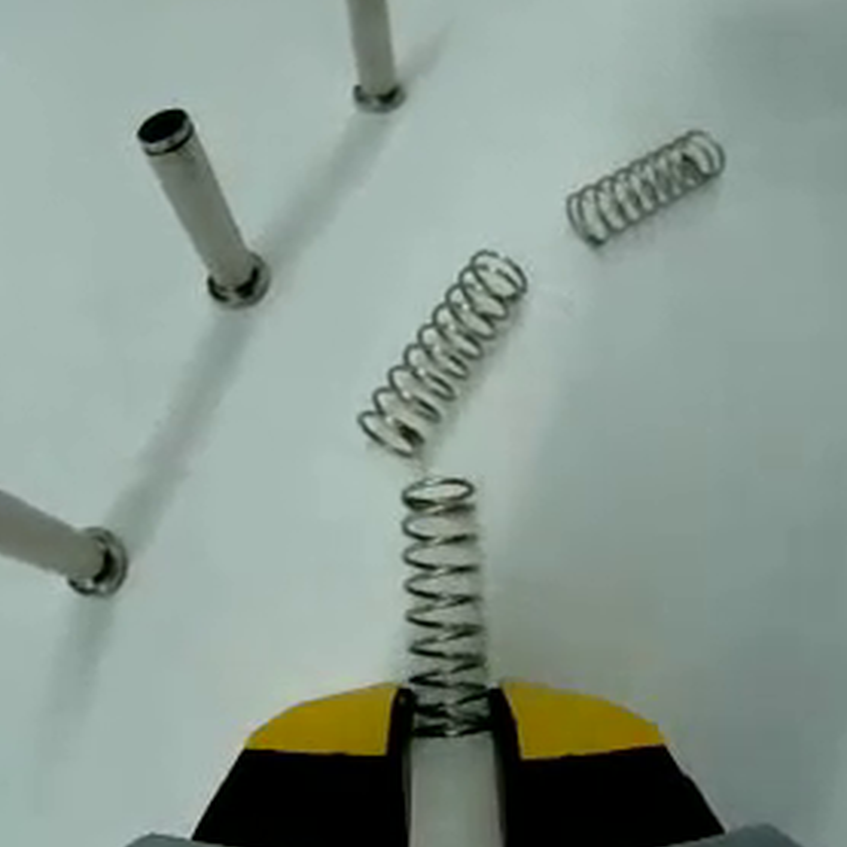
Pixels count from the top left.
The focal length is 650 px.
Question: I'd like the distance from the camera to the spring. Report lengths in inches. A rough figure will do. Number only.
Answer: 5

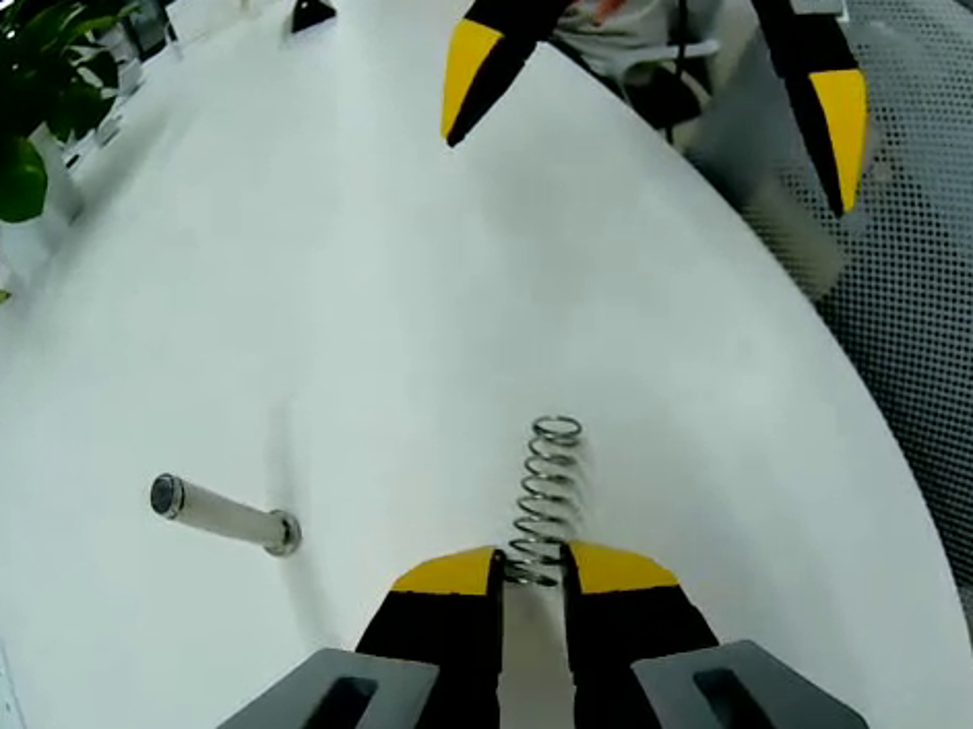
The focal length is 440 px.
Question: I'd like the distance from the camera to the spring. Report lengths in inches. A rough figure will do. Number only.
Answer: 5

